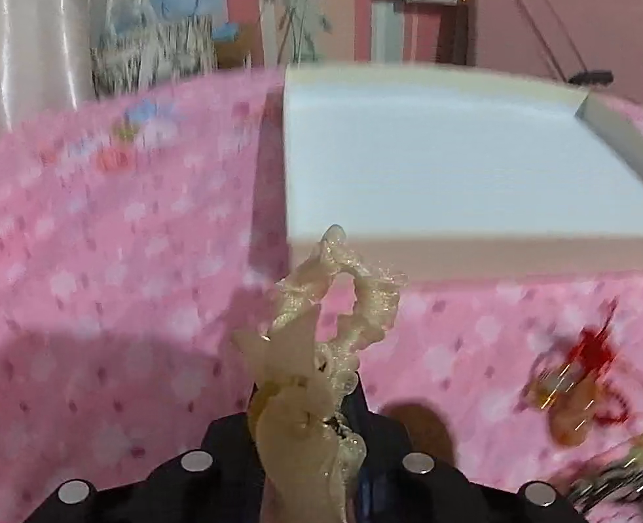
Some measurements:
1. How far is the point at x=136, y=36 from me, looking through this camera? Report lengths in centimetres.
Around 55.2 centimetres.
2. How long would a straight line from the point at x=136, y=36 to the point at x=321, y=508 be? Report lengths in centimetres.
Roughly 71.3 centimetres.
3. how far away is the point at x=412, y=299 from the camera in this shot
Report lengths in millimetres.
Somewhere near 187 millimetres.
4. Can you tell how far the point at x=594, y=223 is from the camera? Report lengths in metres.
Estimated at 0.231 metres.
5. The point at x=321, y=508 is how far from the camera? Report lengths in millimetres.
About 73 millimetres.
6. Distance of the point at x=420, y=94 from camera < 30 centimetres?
no
